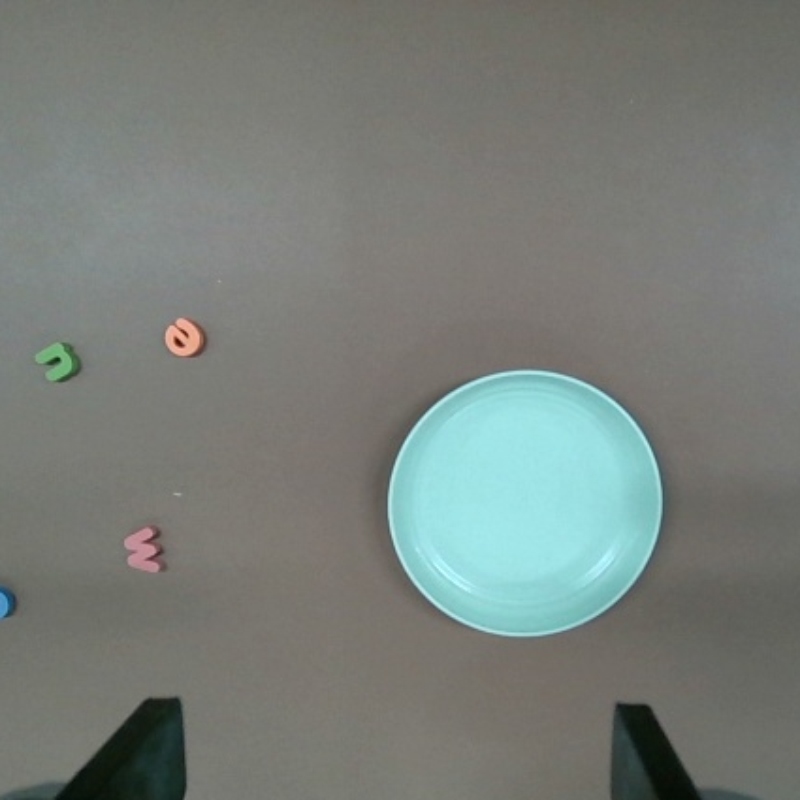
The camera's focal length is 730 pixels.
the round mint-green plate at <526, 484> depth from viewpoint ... 545 millimetres
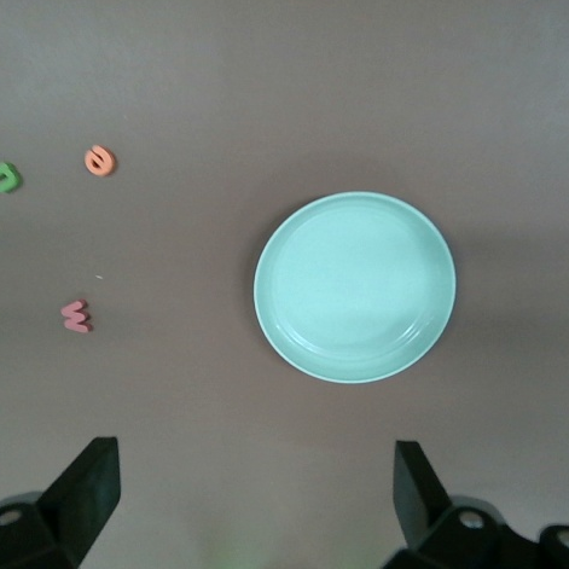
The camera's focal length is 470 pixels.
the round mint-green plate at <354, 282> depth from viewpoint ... 478 millimetres
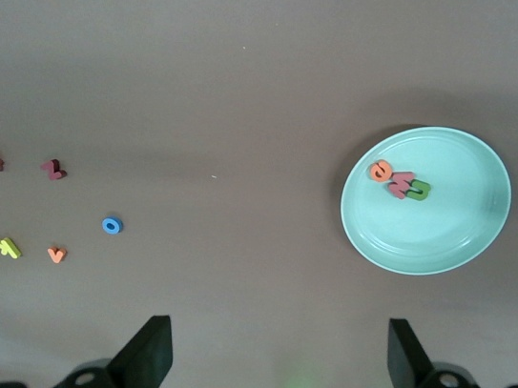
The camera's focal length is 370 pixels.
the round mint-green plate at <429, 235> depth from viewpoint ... 481 millimetres
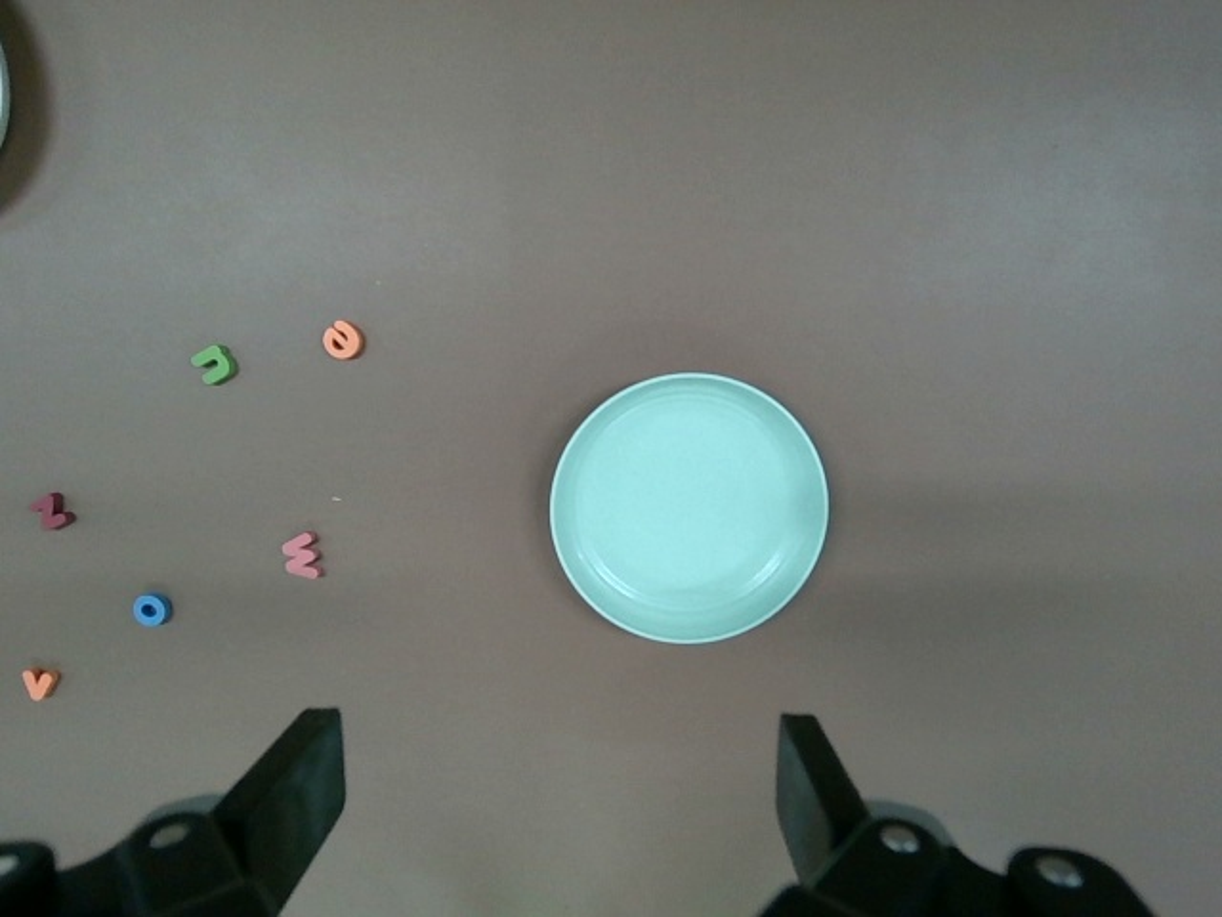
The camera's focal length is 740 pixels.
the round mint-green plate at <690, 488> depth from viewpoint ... 544 millimetres
